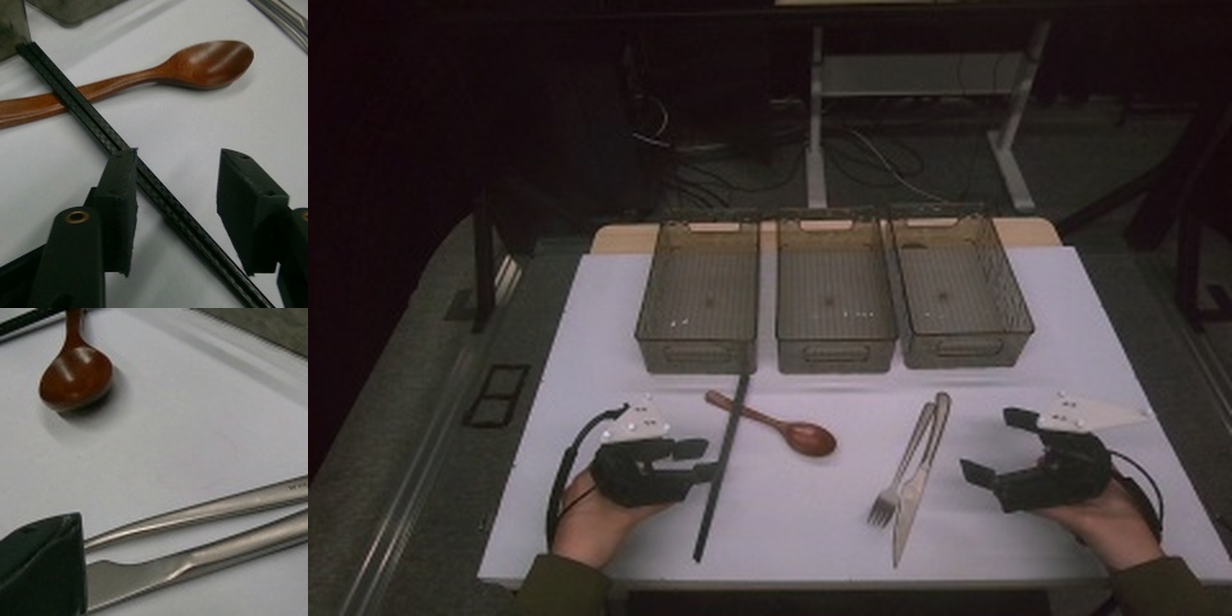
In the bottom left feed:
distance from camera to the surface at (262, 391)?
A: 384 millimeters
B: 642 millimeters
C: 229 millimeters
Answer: C
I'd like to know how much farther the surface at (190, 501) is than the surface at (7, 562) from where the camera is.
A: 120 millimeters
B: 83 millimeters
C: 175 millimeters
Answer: A
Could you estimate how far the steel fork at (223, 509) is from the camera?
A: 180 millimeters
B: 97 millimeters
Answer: A
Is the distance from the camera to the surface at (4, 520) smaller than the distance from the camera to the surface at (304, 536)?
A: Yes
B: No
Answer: B
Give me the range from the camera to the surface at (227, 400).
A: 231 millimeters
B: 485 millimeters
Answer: A
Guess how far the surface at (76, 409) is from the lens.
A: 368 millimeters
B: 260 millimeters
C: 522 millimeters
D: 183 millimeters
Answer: B
